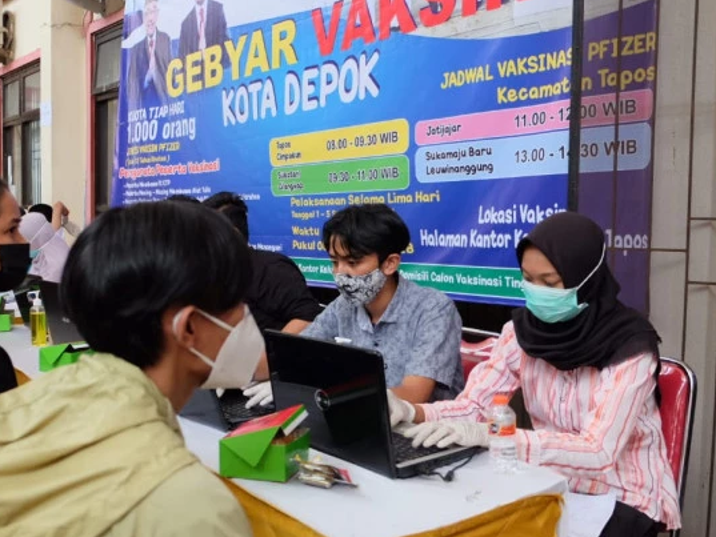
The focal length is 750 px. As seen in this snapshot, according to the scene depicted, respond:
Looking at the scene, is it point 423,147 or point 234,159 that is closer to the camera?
point 423,147

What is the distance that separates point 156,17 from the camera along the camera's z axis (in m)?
4.10

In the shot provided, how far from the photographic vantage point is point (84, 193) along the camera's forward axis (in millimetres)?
5638

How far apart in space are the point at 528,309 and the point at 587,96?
2.55 ft

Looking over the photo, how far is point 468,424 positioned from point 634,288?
37.0 inches

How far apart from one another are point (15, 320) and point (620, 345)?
258cm

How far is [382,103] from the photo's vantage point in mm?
2762

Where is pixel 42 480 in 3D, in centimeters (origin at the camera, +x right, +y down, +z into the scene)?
(-27, 18, 64)

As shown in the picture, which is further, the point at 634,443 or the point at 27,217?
the point at 27,217

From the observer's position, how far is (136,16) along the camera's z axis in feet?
14.0

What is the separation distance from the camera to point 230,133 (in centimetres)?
358

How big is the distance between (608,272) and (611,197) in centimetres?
57

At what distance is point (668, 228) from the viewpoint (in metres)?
2.24

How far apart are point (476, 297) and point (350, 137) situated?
84 cm

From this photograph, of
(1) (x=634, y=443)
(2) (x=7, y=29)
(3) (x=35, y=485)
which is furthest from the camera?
(2) (x=7, y=29)

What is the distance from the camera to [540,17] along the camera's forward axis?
225cm

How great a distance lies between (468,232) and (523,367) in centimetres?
78

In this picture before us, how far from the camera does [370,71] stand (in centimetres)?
281

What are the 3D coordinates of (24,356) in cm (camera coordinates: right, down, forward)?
(-111, 29, 247)

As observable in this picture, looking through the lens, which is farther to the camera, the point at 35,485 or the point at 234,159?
the point at 234,159

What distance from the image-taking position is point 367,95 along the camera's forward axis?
2.83m

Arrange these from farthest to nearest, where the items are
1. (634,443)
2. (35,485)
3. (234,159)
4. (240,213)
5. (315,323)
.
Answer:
(234,159)
(240,213)
(315,323)
(634,443)
(35,485)

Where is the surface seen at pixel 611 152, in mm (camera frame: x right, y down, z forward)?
(709, -326, 2149)
